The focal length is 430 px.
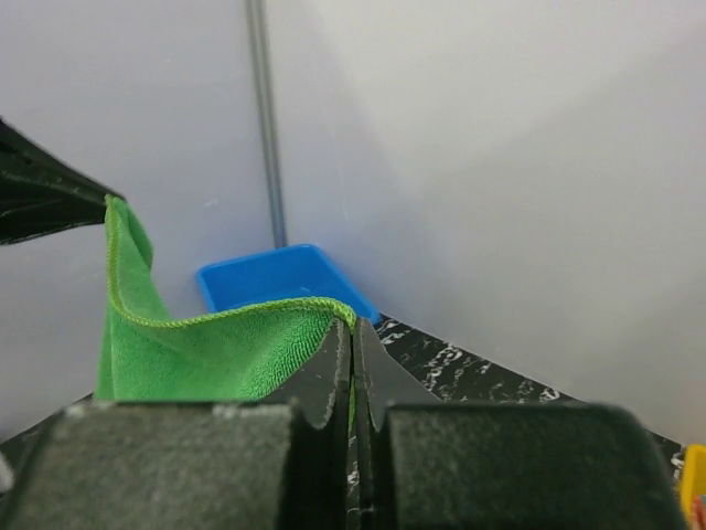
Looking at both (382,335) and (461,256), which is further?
(382,335)

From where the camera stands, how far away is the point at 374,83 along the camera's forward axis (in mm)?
825

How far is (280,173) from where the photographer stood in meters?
1.106

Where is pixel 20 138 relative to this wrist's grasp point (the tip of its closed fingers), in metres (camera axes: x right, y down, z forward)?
(-0.199, -0.098, 0.106)

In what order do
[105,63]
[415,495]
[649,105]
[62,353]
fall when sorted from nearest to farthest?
1. [415,495]
2. [649,105]
3. [105,63]
4. [62,353]

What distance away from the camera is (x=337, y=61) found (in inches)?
33.76

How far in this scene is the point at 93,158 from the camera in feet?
2.584

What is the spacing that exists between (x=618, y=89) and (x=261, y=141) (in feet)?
2.488

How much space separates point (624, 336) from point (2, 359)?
109.2 centimetres

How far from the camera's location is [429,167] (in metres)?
0.825

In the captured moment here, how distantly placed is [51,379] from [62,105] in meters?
0.519

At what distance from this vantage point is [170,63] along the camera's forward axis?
2.746ft

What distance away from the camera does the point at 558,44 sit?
0.611 m

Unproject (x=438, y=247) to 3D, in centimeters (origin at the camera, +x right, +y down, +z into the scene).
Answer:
(16.7, -4.5, 89.1)

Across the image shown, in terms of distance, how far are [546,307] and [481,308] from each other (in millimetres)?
133

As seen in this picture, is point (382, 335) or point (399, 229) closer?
point (399, 229)

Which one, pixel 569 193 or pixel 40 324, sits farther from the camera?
pixel 40 324

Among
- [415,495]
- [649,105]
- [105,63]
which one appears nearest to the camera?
[415,495]

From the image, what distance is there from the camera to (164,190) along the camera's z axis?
35.95 inches

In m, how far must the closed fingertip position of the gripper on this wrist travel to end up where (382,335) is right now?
0.871

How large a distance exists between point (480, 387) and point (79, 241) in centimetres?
82.5

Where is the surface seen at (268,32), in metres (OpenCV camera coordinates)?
(-0.195, -0.519, 0.939)

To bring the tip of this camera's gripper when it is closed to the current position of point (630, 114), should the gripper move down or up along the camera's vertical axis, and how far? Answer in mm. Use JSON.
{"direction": "up", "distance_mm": 234}

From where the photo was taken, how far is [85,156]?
2.546ft

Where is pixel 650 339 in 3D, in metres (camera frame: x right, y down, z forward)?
(0.476, 0.113, 0.695)

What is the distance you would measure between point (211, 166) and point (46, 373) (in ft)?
1.761

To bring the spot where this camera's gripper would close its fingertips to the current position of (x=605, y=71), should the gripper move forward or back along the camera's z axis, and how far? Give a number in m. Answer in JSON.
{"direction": "forward", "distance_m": 0.439}
